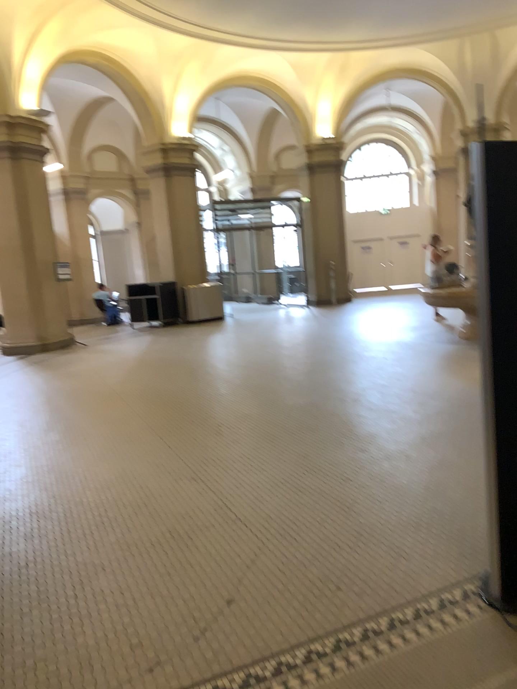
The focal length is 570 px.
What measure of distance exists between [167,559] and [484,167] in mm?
2316

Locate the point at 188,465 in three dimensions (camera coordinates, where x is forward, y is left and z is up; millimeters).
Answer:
(4262, 528, -915)

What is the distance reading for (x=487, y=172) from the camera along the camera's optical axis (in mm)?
2090

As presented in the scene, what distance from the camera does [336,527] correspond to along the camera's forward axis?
3.12 m

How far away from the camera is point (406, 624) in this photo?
2264 millimetres

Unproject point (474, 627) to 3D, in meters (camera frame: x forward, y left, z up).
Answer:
(2.21, -0.83, -1.10)

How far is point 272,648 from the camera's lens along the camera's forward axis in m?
2.18

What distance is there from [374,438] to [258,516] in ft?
5.01

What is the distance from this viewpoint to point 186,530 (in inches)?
127

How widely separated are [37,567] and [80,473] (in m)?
1.35

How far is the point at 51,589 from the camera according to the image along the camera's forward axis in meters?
2.72

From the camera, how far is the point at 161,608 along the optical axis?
8.20ft

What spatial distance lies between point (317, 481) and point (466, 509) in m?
0.96

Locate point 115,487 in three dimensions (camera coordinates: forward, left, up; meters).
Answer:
(3.95, 0.99, -1.00)

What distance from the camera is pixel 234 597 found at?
8.30 ft

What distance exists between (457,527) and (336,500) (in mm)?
733

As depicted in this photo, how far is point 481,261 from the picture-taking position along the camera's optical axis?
6.95 ft
